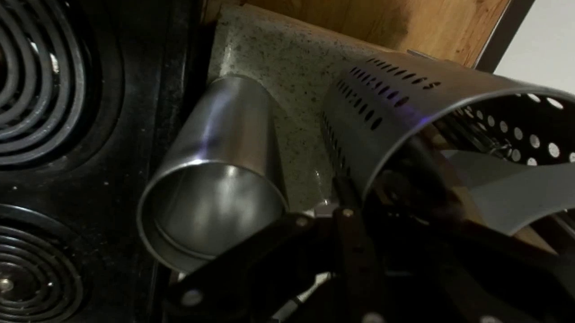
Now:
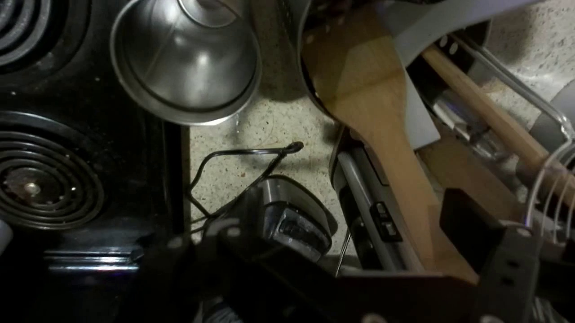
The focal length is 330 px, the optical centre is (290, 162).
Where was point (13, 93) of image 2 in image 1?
[15, 188]
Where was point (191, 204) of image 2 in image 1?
hidden
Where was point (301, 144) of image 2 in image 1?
hidden
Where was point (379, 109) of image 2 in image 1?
hidden
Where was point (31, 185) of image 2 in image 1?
[4, 281]
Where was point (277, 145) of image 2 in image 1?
hidden
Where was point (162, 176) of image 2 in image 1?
[151, 281]
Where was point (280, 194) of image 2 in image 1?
hidden
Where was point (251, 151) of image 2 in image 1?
hidden
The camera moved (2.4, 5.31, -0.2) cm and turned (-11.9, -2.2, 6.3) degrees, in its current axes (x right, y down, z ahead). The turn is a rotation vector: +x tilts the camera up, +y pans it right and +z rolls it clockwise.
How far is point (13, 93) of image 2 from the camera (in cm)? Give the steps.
Match in image 1: (15, 188)
Lens distortion: small
Without the rotation = (15, 188) rotated by (11.9, 2.2, -6.3) degrees = (37, 148)
Disparity in y = 148 − 93 = 55 px
Pixels from centre = 148 − 162 = -14 px
Depth = (focal length × move down − pixels from centre × move ahead) / disparity = (330 × 5.31 − (-14) × (-0.2)) / 55 = (1752.3 − 2.8) / 55 = 1749.5 / 55 = 31.8 cm
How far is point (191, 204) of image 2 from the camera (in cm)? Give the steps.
Match in image 1: hidden, so can't triangulate
Depth ≈ 50.8 cm
